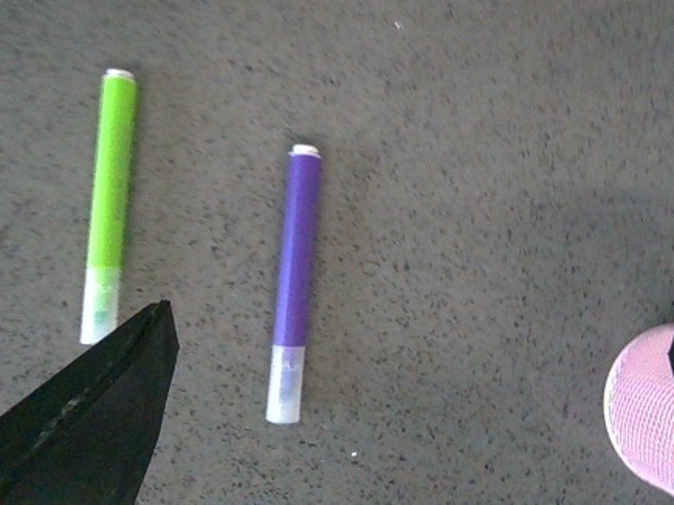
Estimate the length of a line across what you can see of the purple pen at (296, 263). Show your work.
Actual span ≈ 13.3 cm
Edges: (282, 424), (307, 146)
Span in pixels = √((307 − 282)² + (424 − 146)²) = 279 px
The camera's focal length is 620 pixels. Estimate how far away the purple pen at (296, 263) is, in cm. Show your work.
Distance = focal length × actual span / span in pixels = 620 × 13.3 / 279 = 29.6 cm
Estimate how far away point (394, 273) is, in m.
0.311
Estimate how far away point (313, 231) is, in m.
0.307
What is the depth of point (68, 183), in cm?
30.5
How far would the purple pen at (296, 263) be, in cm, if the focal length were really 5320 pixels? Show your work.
Distance = focal length × actual span / span in pixels = 5320 × 13.3 / 279 = 253.6 cm
